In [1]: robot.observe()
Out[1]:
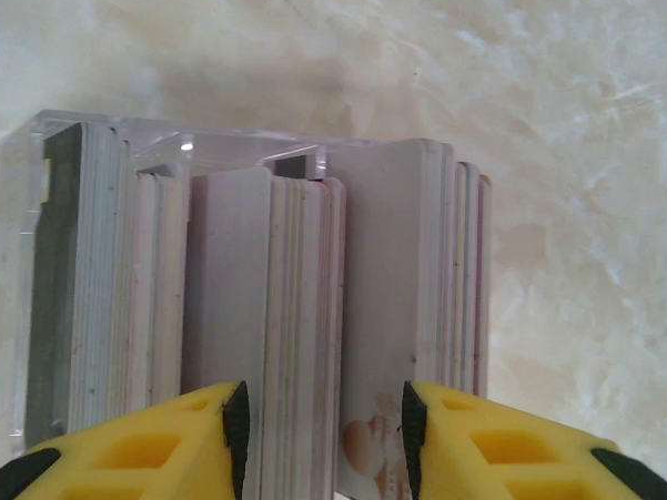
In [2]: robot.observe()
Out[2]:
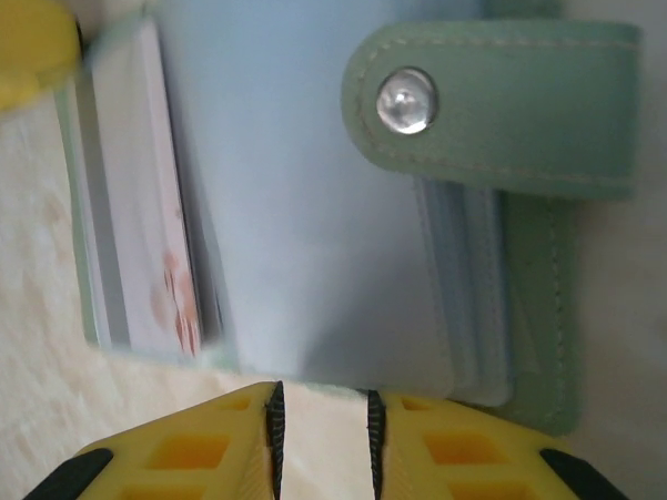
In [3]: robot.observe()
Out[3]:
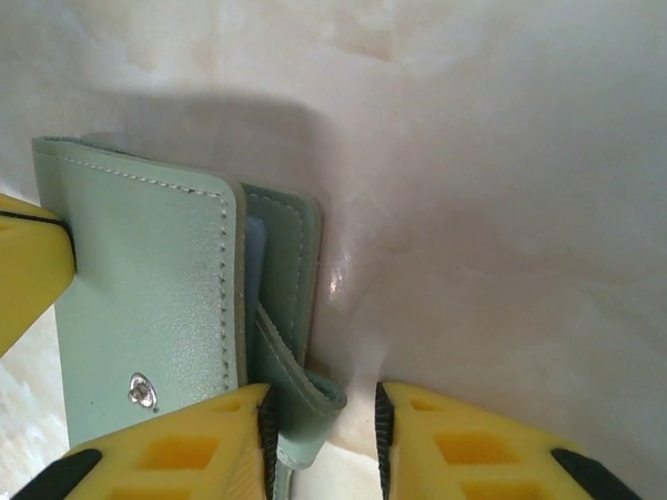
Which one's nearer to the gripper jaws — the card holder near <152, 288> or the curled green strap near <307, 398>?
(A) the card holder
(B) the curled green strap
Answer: B
